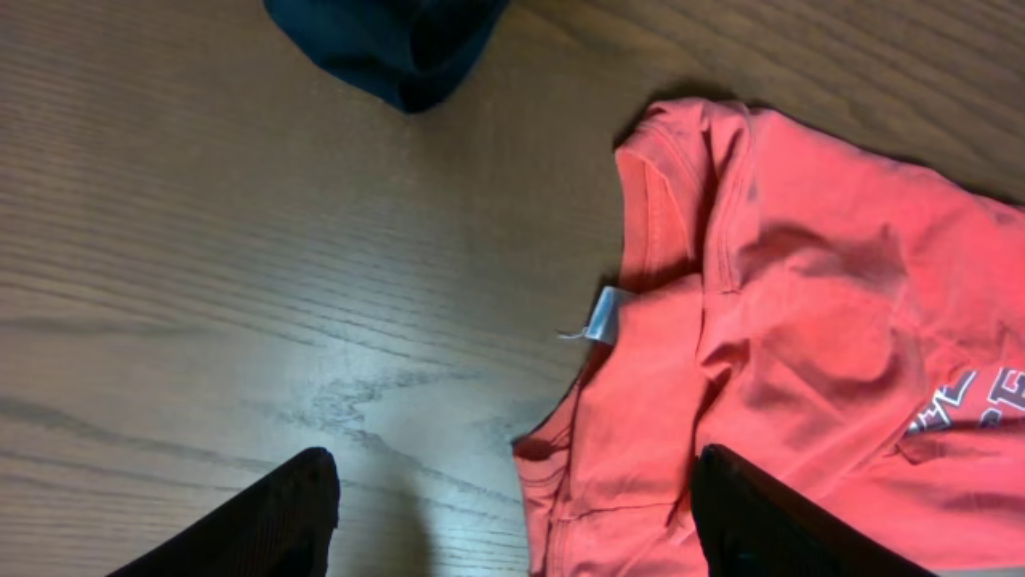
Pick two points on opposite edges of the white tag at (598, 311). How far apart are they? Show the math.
True size ~ 3.2 cm
Edge pixels: (588, 339), (608, 286)
Size in pixels = sqrt((608 - 588)**2 + (339 - 286)**2) = 57 px
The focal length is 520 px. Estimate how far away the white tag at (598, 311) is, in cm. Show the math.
Distance from the camera = focal length * true size / size in pixels = 520 * 3.2 / 57 = 29.2 cm
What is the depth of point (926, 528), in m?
0.359
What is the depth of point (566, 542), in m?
0.310
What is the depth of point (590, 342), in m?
0.301
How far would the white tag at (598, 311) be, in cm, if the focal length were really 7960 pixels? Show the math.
Distance from the camera = focal length * true size / size in pixels = 7960 * 3.2 / 57 = 446.9 cm
